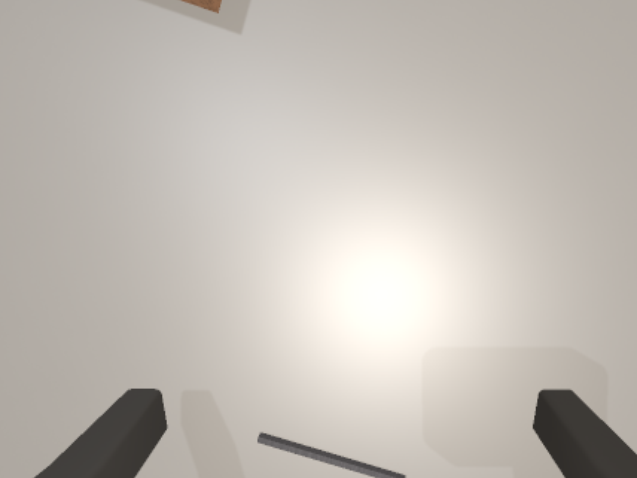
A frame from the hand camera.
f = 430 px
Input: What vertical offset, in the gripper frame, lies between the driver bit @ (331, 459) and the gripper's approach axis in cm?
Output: Down: 2.7 cm
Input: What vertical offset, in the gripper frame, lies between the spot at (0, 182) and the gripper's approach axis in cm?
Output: Up: 5.8 cm
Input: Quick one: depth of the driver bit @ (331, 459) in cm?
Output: 14.0 cm
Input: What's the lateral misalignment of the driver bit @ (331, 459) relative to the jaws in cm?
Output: Left: 0.7 cm
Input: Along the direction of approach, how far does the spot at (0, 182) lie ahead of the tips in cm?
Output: 3.7 cm
